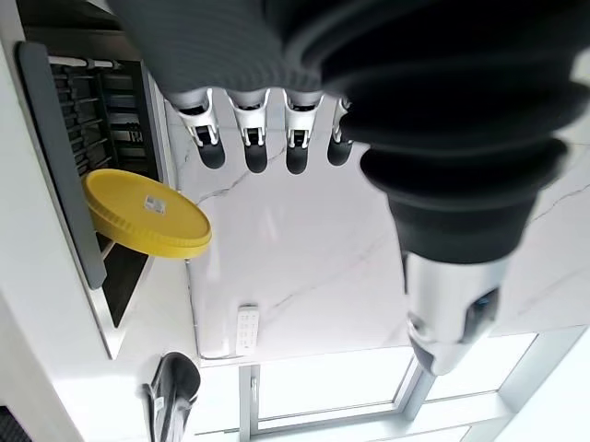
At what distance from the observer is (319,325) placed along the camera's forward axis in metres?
1.043

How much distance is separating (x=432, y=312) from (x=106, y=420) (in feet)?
1.321

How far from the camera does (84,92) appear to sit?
0.422 meters

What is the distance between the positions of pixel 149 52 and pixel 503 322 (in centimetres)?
141.7

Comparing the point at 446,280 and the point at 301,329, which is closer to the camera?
the point at 446,280

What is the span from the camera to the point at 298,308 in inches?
38.70

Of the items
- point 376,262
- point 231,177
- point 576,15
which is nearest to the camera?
point 576,15

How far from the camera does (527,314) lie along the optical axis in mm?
1148

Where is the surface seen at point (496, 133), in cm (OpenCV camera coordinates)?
(3.2, -1.7, 4.8)

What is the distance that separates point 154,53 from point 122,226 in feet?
1.091

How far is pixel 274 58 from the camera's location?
0.061 metres

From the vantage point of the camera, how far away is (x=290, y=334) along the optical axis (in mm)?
1034

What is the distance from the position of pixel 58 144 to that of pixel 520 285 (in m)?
1.310

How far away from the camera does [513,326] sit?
116.7cm

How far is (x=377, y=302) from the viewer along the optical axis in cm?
104.1

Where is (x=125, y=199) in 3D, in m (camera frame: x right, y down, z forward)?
(-0.247, -0.053, 0.406)

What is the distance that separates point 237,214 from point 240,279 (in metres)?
0.217

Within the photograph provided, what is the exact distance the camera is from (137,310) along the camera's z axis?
44.0 cm

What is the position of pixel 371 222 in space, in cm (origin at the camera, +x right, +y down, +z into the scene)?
(21.2, -4.4, 86.9)

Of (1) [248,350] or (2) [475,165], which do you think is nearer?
(2) [475,165]

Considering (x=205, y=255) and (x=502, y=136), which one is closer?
(x=502, y=136)

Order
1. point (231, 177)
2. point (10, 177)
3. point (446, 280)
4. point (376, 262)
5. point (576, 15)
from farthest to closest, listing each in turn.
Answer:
point (376, 262)
point (231, 177)
point (10, 177)
point (446, 280)
point (576, 15)
